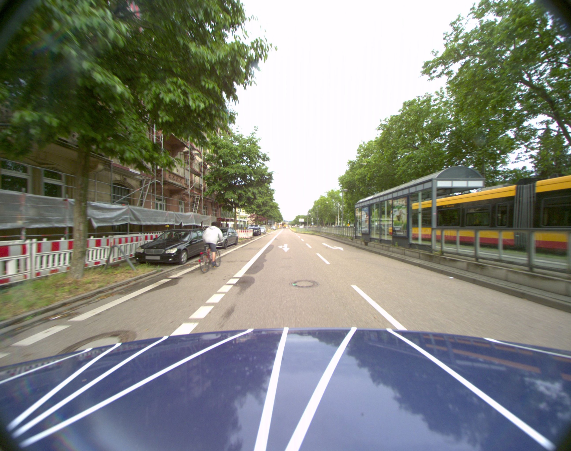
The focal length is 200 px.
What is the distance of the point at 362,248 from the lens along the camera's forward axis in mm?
12090

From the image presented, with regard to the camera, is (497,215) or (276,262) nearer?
(276,262)

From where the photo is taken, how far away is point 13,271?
6.64m

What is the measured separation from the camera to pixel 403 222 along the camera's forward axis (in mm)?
9141

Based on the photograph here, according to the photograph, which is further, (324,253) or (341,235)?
(341,235)

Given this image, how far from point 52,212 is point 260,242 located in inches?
577

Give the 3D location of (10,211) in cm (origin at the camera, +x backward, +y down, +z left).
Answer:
(-534, -44, 735)

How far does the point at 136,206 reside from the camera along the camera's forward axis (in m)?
11.5

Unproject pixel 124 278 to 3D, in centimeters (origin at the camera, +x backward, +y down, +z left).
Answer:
(-614, 154, 497)

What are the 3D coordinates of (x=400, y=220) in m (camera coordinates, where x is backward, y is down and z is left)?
(-9.24, -0.32, -5.23)

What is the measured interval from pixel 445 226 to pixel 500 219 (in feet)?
11.6

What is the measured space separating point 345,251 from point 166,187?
40.6ft

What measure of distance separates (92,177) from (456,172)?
15357 mm

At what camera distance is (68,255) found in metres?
4.86

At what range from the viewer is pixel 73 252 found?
4887 millimetres

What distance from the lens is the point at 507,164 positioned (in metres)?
22.8

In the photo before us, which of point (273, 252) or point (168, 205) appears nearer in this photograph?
point (273, 252)

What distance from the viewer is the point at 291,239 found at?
2311 cm

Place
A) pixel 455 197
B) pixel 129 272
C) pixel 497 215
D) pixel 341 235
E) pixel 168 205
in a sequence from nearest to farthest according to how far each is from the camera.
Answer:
pixel 129 272 → pixel 497 215 → pixel 455 197 → pixel 168 205 → pixel 341 235

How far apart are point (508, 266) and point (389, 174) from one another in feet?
83.2

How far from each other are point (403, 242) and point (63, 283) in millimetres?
11599

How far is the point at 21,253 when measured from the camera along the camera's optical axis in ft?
15.7

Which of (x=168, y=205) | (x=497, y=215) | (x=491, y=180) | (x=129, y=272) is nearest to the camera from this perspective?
(x=129, y=272)
